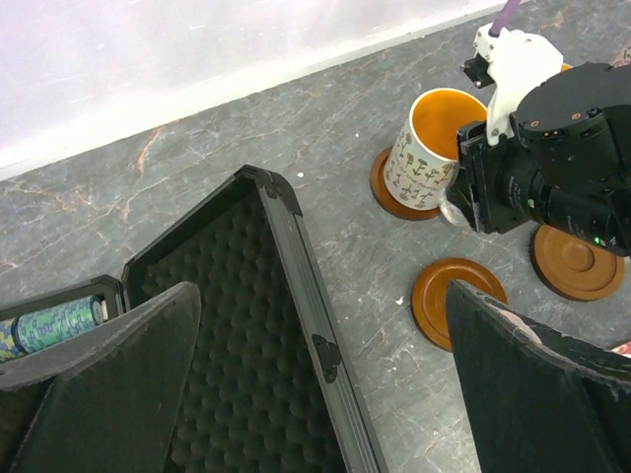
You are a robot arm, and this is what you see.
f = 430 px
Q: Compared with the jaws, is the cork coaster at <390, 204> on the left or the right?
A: To grasp the cork coaster at <390, 204>, the jaws have to slide right.
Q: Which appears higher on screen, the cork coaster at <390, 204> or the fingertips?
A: In the frame, the cork coaster at <390, 204> appears higher than the fingertips.
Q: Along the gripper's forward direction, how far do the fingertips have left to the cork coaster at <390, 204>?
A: The cork coaster at <390, 204> lies ahead of the gripper tips, along the gripper axis, by 28.5 centimetres.
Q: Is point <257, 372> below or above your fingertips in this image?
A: In the image, point <257, 372> is below the fingertips.
